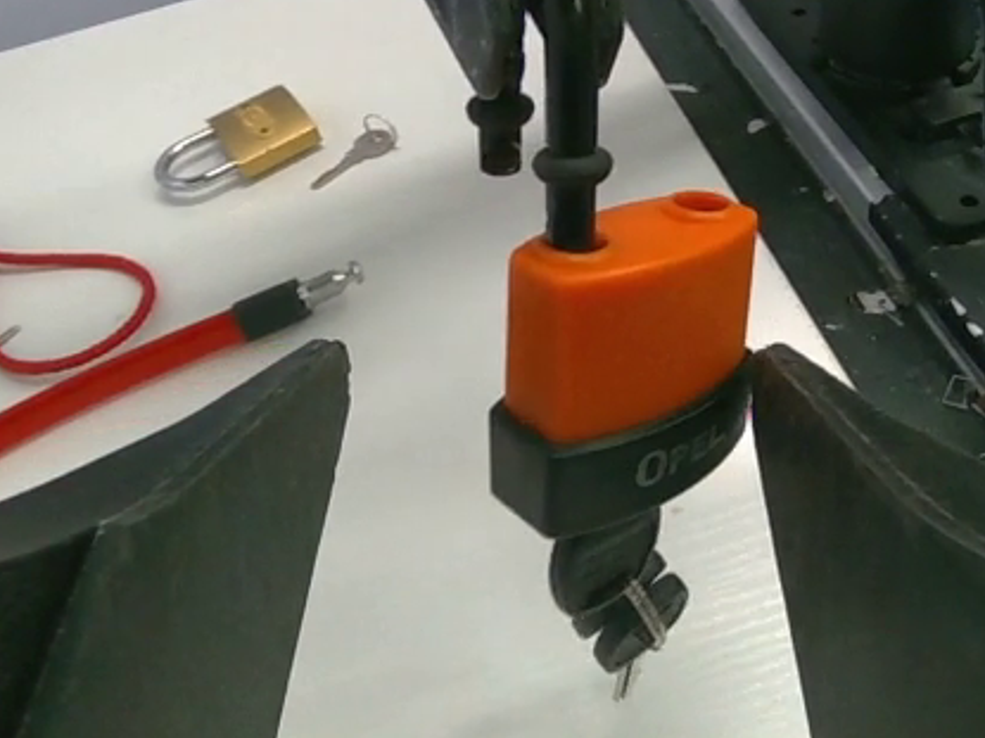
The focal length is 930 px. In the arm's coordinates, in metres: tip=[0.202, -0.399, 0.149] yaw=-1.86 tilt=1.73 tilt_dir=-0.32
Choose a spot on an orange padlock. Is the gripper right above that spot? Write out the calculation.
Orange padlock: pixel (632, 309)
Spot straight below the gripper: (640, 701)
Offset right in the picture: about 0.016 m
Offset up in the picture: about -0.013 m, ignoring height (the point only appears above the landing spot because of the viewpoint)
Picture right, in the arm's axes = (cos(yaw), sin(yaw)) = (cos(-1.86), sin(-1.86)) = (-0.285, -0.958)
Picture up, in the arm's axes = (-sin(yaw), cos(yaw)) = (0.958, -0.285)
Move = offset right * picture right + offset up * picture up = 0.016 * (-0.285, -0.958) + (-0.013) * (0.958, -0.285) = (-0.017, -0.012) m
Goal = tip + move = (0.202, -0.399) + (-0.017, -0.012) = (0.185, -0.411) m
Length of the move = sqrt((-0.017)^2 + (-0.012)^2) = 0.021 m
Lined up (within 0.02 m)? 0.021 >= 0.02, so no
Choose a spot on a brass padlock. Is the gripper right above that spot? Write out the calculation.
Brass padlock: pixel (243, 136)
Spot straight below the gripper: (640, 701)
Offset right in the picture: about -0.162 m
Offset up in the picture: about 0.248 m
Picture right, in the arm's axes = (cos(yaw), sin(yaw)) = (cos(-1.86), sin(-1.86)) = (-0.285, -0.958)
Picture up, in the arm's axes = (-sin(yaw), cos(yaw)) = (0.958, -0.285)
Move = offset right * picture right + offset up * picture up = -0.162 * (-0.285, -0.958) + 0.248 * (0.958, -0.285) = (0.284, 0.085) m
Goal = tip + move = (0.202, -0.399) + (0.284, 0.085) = (0.486, -0.314) m
Length of the move = sqrt(0.284^2 + 0.085^2) = 0.296 m
Lined up (within 0.02 m)? 0.296 >= 0.02, so no
